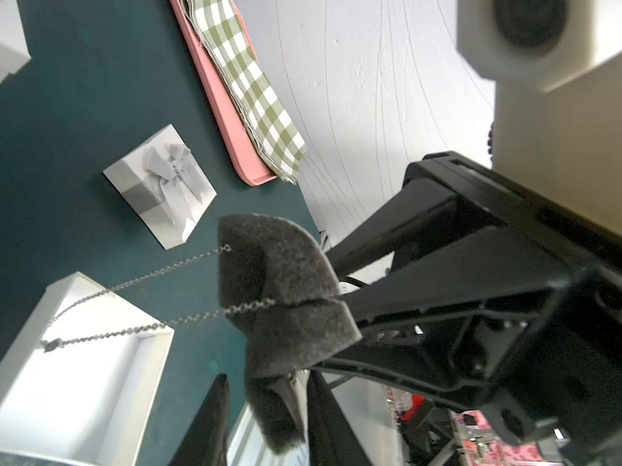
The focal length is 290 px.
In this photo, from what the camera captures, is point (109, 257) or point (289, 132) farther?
point (289, 132)

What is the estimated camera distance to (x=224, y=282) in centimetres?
8.9

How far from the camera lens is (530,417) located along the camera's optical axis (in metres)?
0.097

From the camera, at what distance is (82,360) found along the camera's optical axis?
0.147m

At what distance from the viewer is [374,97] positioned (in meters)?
0.581

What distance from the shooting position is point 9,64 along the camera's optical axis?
13.2 cm

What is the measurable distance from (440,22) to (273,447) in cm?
63.7

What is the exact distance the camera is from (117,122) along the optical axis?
21.2 cm

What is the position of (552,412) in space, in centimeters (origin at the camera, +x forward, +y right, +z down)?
(9.8, 7.0, 5.0)

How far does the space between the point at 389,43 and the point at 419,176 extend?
1.701 ft

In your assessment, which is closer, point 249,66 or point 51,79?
point 51,79

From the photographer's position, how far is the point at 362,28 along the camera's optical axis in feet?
1.794

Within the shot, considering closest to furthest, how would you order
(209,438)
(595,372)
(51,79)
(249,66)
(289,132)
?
1. (209,438)
2. (595,372)
3. (51,79)
4. (249,66)
5. (289,132)

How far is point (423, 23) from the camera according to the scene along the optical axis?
0.530m

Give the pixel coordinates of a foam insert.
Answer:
(279,271)

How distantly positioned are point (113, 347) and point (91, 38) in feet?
0.747

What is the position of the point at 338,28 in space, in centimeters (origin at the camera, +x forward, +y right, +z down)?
(55.3, 4.7, -36.4)

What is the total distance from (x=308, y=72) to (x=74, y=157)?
20.09 inches
